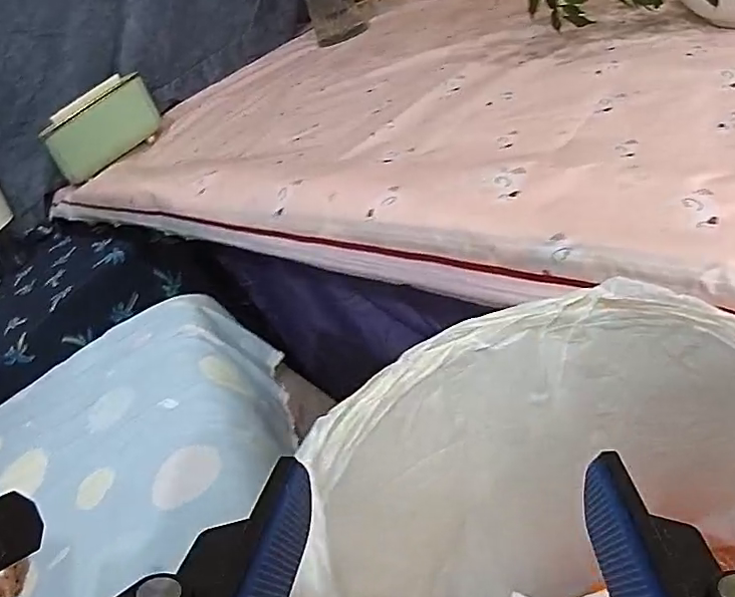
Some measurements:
3D distance between the surface at (647, 314) and the surface at (395, 220): 7.0 in.
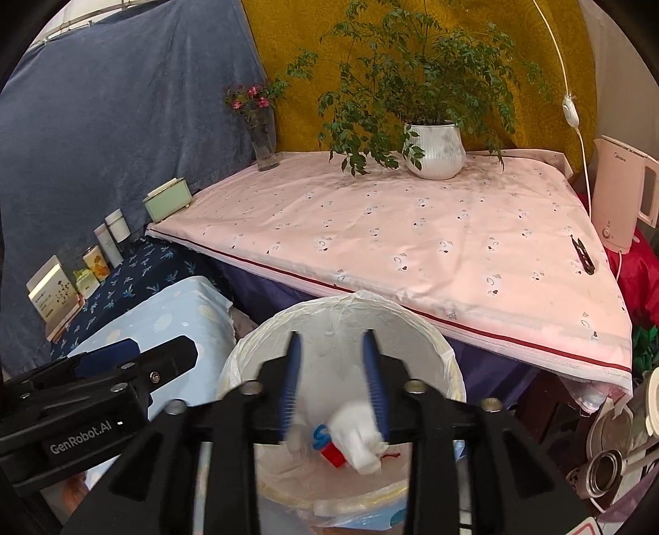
3D distance between the surface at (428, 259) and the surface at (305, 150): 38.6 in.
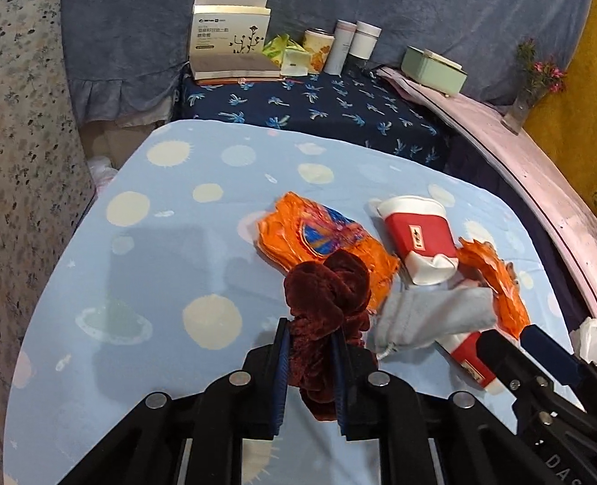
3D distance between the surface at (332, 303) and the surface at (308, 229): 6.4 in.
